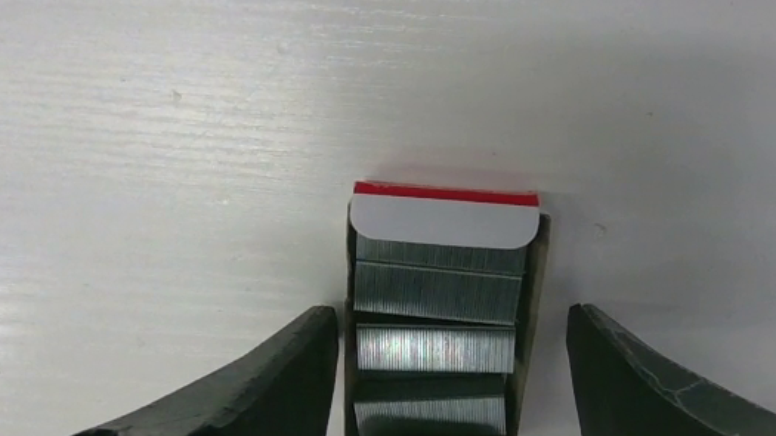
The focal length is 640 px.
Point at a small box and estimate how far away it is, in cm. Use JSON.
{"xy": [445, 243], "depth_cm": 13.2}
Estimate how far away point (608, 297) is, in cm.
14.9
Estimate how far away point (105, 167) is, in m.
0.138
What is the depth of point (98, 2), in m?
0.125
